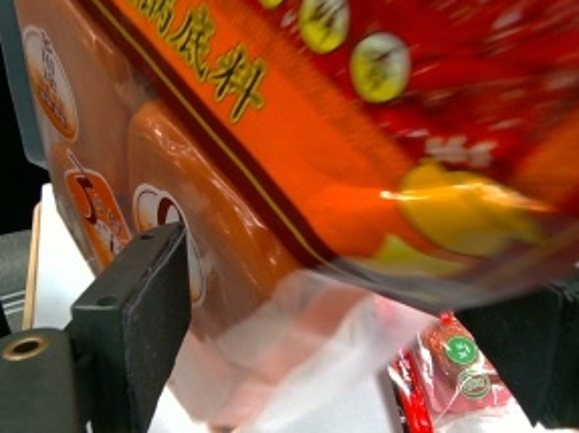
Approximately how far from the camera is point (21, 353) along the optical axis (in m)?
0.067

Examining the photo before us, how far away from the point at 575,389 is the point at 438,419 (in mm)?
183

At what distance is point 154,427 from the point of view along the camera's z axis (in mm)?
245

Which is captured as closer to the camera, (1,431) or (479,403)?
(1,431)

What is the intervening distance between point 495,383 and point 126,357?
9.04 inches

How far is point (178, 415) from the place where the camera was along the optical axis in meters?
0.250

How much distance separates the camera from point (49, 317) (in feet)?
1.039

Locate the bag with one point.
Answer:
[315,109]

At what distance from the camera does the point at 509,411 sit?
0.773 feet

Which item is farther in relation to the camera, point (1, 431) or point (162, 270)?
point (162, 270)

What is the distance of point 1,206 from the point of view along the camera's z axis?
126.4cm

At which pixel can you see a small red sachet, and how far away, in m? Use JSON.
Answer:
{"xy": [448, 381], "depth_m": 0.244}

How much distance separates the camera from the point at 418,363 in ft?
0.835

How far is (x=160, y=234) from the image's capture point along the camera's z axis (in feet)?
0.311

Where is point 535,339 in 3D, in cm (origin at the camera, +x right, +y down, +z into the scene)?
(4.2, 2.1, 7.4)

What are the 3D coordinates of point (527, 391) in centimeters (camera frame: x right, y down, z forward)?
(4.2, 3.1, 7.8)

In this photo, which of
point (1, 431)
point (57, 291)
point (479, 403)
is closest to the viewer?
point (1, 431)

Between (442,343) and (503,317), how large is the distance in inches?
7.48

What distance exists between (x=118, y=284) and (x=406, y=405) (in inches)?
8.08
